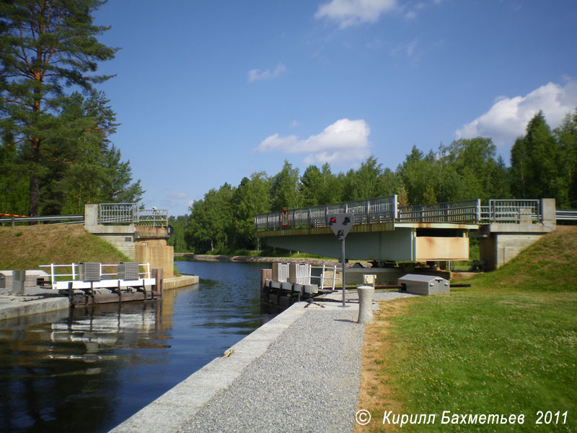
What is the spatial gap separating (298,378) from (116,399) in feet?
13.2

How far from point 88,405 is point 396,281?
20.4 metres

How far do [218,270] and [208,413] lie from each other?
192 ft

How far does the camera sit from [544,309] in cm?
1352

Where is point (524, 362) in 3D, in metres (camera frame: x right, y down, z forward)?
(4.35, 2.69, 8.26)

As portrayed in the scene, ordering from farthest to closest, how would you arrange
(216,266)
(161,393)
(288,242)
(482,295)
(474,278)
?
(216,266) → (288,242) → (474,278) → (482,295) → (161,393)

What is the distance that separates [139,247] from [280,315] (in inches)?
748

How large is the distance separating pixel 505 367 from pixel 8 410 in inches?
357

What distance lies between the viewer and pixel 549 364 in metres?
8.10

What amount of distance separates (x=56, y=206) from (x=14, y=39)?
24.8 meters

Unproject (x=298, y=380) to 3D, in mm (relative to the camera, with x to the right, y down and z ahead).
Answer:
(162, 2737, 7484)

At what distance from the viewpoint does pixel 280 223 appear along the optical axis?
30.2m

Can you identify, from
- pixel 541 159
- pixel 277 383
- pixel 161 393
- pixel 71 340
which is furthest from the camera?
pixel 541 159

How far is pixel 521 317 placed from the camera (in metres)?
12.2

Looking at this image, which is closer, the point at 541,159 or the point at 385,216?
the point at 385,216

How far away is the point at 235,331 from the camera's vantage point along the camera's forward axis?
17.5 meters

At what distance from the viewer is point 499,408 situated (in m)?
6.39

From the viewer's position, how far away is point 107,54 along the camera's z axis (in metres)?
40.0

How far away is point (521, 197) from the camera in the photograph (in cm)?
6706

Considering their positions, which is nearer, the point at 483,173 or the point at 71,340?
the point at 71,340

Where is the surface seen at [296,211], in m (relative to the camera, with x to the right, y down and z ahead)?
(0.55, -0.31, 29.59)

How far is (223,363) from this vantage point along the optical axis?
8.66 m

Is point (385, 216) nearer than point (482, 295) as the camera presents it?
No
